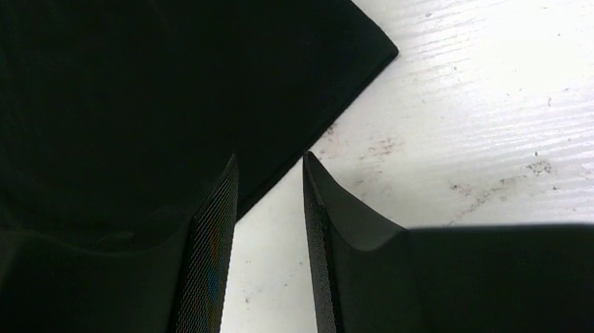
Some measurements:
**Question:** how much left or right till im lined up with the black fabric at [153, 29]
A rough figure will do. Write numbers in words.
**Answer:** Left: eight centimetres.

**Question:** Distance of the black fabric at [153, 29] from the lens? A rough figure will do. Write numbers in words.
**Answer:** Twenty-seven centimetres.

